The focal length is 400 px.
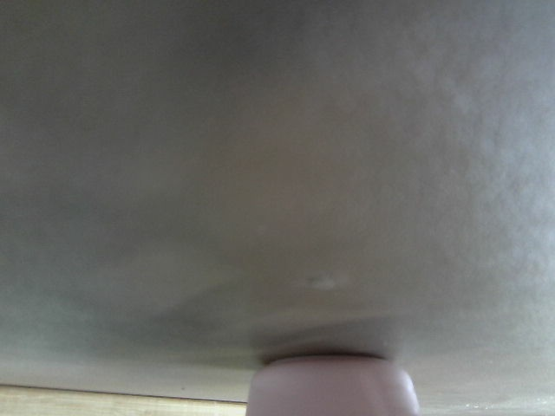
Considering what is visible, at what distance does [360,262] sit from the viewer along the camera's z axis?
0.060 meters

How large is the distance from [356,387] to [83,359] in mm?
95

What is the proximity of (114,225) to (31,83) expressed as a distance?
2.4cm

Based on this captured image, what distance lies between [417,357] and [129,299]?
0.102 metres

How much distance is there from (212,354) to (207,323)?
41 millimetres

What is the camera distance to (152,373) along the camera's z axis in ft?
0.573

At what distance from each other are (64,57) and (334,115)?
0.79 inches

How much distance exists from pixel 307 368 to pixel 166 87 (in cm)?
11.6

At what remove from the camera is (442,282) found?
68 millimetres

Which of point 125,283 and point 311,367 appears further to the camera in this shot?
point 311,367

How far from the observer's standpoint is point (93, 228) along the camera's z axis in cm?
5.0

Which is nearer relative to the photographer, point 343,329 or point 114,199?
point 114,199

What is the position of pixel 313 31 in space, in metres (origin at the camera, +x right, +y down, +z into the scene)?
(0.002, -0.011, 0.026)

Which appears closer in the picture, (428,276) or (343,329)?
(428,276)

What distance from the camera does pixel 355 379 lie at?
0.402 ft

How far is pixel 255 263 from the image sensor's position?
0.061 metres

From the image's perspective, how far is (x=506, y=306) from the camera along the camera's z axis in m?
0.081

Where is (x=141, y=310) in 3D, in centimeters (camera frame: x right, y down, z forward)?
(-2.9, 2.2, 8.5)

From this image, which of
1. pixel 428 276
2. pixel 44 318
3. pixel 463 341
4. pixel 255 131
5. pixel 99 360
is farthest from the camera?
pixel 99 360

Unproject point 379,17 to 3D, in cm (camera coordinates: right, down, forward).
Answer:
(0.6, -1.2, 2.5)

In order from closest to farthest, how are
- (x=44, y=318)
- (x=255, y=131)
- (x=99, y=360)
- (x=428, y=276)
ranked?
(x=255, y=131), (x=428, y=276), (x=44, y=318), (x=99, y=360)

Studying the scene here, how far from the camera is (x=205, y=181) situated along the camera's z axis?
41 millimetres

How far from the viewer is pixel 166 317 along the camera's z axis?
9.0 centimetres
